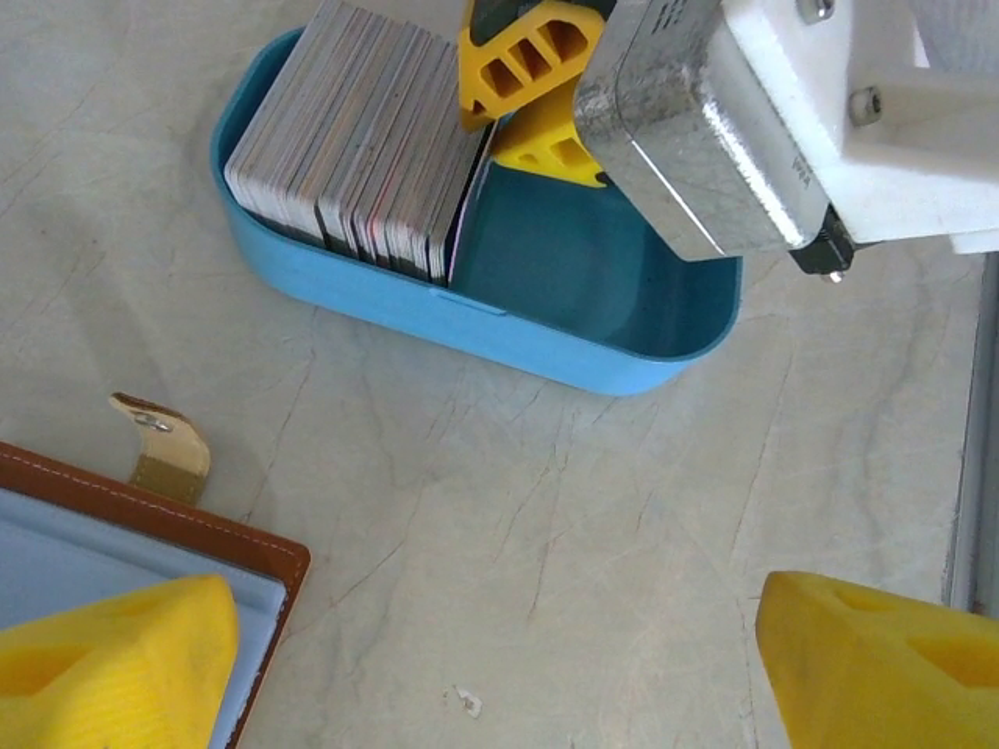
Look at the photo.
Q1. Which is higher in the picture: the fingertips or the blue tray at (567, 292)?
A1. The blue tray at (567, 292)

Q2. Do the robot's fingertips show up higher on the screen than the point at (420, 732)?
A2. Yes

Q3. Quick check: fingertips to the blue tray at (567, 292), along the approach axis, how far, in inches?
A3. 6.9 in

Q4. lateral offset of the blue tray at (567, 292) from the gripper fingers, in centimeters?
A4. Right: 3.1 cm

